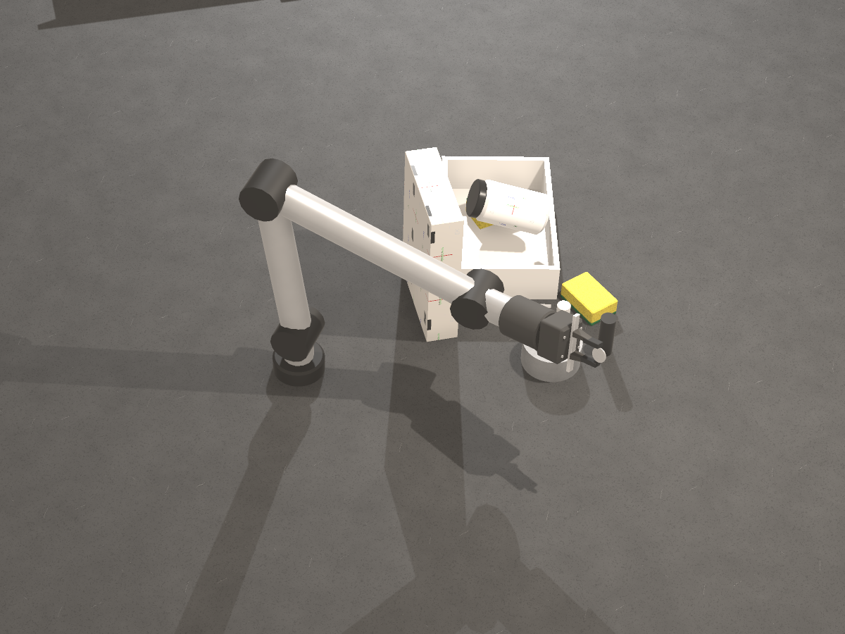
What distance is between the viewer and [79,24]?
3707 mm

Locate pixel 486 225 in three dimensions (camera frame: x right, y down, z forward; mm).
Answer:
(118, -170, 3296)

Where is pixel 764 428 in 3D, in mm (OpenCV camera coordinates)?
(571, 186, 2981)

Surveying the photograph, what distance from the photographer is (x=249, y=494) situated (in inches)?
112.44

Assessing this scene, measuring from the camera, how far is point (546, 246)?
3268mm

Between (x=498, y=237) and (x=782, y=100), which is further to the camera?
(x=782, y=100)

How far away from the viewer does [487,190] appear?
3155 millimetres

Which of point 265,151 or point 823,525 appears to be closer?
point 823,525

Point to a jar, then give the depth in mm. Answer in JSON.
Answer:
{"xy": [508, 206], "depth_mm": 3158}

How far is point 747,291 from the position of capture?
10.525 feet

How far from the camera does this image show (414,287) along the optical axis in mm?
3137

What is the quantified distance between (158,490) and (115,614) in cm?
24.2

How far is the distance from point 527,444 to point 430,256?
13.79 inches

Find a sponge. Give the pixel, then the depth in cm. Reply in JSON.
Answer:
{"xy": [588, 298], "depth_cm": 313.7}

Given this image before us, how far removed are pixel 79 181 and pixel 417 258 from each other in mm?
849

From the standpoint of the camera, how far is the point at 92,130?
11.389ft

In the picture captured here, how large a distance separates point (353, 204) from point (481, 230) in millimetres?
248

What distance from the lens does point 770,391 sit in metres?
3.04

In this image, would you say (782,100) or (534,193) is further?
(782,100)
